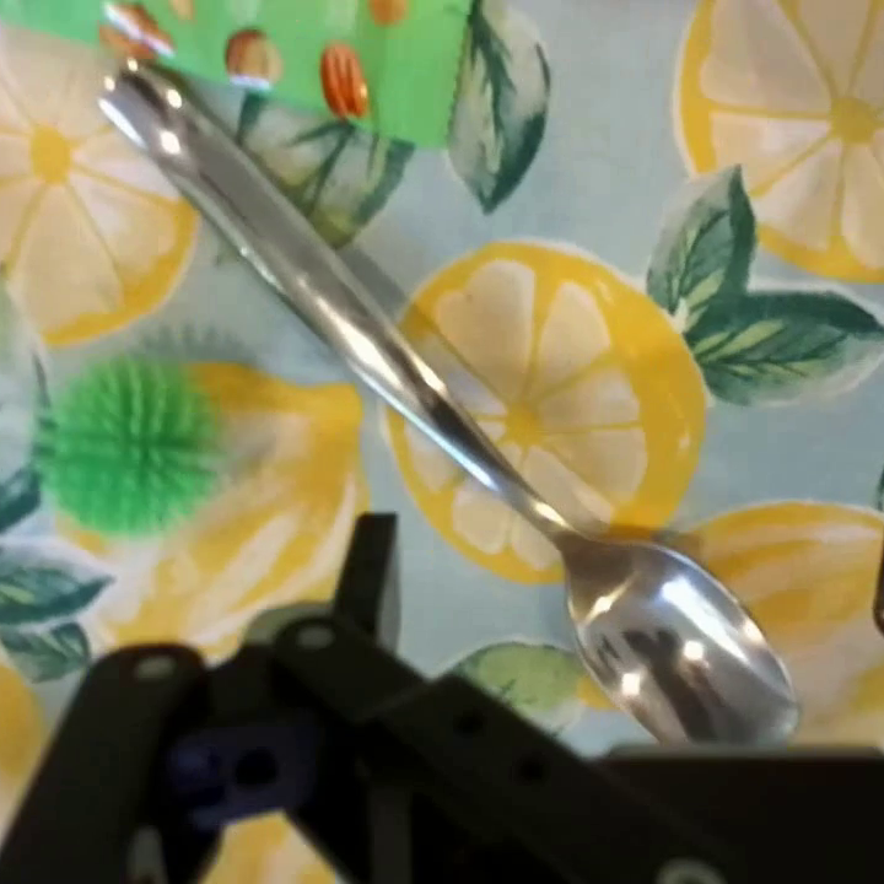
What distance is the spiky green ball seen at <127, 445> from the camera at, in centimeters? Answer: Approx. 21.0 cm.
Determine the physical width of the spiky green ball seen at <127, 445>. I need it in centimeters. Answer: Approx. 4.2 cm.
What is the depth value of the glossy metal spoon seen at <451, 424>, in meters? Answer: Approx. 0.206 m.
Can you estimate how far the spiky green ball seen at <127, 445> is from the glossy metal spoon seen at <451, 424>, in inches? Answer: Approx. 3.0 in.
